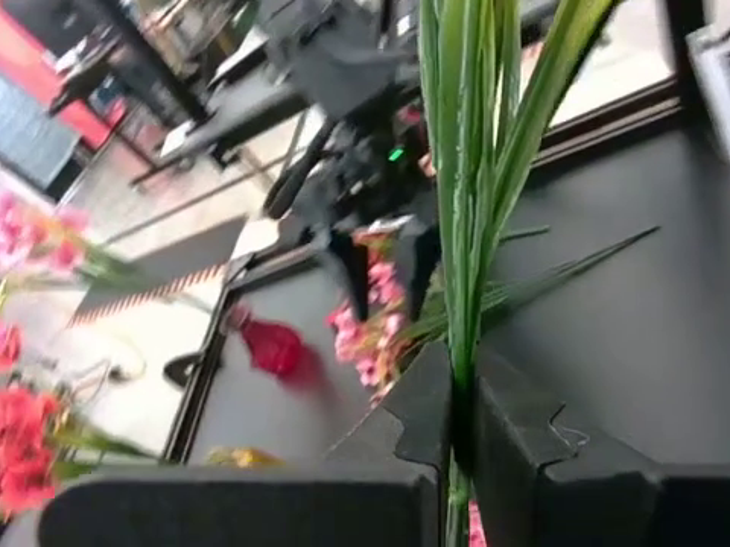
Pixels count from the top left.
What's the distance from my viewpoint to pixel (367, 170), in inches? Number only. 14.6
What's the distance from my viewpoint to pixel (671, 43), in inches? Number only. 19.6
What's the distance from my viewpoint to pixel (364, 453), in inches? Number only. 2.4
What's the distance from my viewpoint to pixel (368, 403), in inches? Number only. 21.6
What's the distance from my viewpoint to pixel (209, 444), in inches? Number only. 25.8
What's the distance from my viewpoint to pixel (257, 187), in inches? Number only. 127.5
